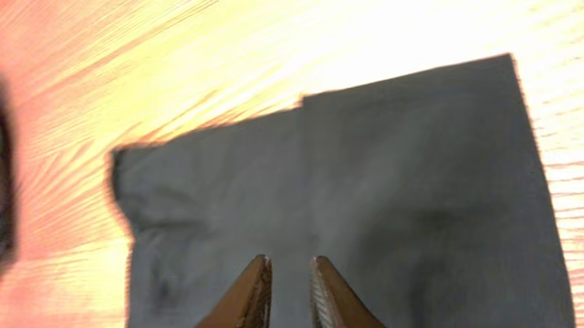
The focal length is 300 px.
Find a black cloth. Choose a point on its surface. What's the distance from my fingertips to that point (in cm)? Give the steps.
Where the fingertips would meet: pixel (288, 271), depth ≈ 9.5 cm
Black cloth: pixel (384, 179), depth ≈ 21.7 cm
Ahead = object depth − fingertip depth = 21.7 − 9.5 = 12.2 cm
Right of the fingertips ≈ 7.0 cm
Down from the fingertips ≈ -2.3 cm
Straight-line distance = √(ahead² + right² + down²) = √(12.2² + 7.0² + (-2.3)²) = 14.3 cm
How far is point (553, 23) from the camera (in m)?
0.18
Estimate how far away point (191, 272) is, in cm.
27.9
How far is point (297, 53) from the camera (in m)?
0.25
